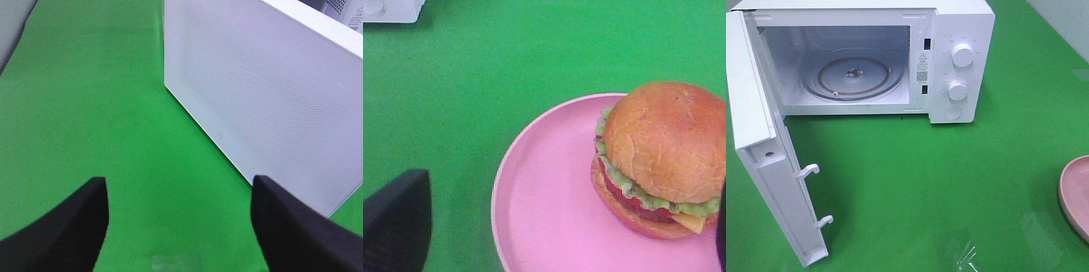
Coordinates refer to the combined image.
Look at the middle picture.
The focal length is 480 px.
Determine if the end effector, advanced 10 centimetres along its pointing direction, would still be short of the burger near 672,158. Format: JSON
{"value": true}
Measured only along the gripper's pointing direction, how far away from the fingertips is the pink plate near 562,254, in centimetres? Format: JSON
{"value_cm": 19}
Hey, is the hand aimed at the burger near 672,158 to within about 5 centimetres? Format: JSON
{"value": false}
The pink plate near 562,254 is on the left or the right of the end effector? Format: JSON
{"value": "left"}
